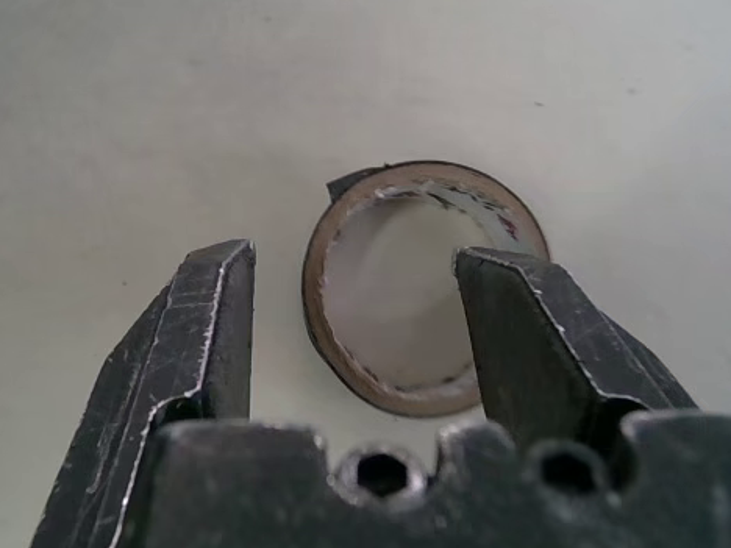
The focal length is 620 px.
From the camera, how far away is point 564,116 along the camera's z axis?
13.5 centimetres

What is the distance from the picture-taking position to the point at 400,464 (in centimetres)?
6.1

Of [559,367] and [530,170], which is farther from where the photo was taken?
[530,170]

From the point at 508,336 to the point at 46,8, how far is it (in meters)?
0.123

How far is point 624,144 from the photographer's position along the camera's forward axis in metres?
0.135

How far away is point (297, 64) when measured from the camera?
13.4 cm

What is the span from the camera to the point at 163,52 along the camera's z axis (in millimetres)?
133

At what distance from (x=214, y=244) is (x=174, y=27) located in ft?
0.169

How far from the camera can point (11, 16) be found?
0.428 ft

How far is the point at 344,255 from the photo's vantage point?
0.428ft

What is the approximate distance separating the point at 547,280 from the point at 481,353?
0.083ft

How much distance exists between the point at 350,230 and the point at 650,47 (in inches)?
3.09

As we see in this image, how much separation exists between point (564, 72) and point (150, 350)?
11.0cm

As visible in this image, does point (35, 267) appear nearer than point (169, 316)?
No

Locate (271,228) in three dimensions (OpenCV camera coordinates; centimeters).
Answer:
(-2.0, -1.0, 12.9)

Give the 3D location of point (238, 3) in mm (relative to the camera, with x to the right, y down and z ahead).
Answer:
(-29, -61, 136)

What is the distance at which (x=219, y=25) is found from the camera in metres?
0.135

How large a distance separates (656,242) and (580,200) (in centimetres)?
1.8

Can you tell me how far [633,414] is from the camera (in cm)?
6.7

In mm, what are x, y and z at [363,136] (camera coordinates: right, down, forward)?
(-1, -30, 133)
